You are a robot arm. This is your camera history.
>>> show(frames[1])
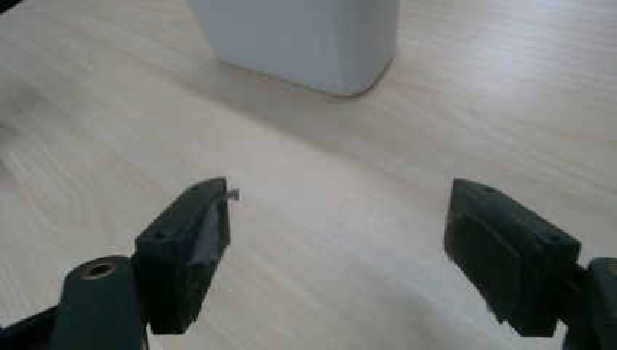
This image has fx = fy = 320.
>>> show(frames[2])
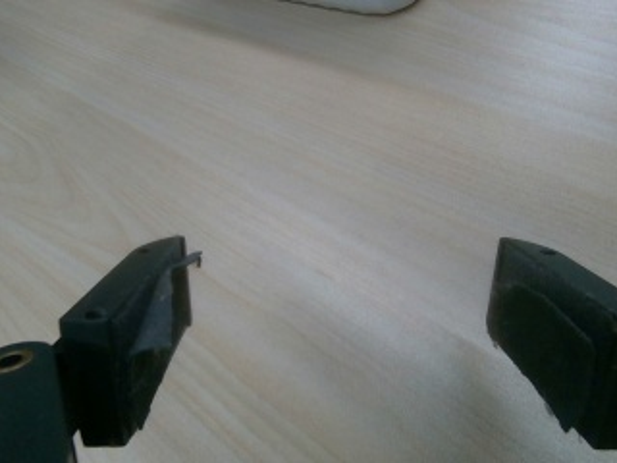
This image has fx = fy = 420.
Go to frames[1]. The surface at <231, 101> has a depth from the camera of 238 mm.
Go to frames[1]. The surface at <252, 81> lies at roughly 245 mm from the camera.
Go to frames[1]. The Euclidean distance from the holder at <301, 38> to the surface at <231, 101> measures 79 mm.
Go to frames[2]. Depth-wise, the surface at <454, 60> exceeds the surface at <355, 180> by 25 mm.
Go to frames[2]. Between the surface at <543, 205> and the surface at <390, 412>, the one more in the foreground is the surface at <390, 412>.
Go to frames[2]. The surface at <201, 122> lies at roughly 195 mm from the camera.
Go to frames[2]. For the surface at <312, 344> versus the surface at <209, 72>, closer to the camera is the surface at <312, 344>.
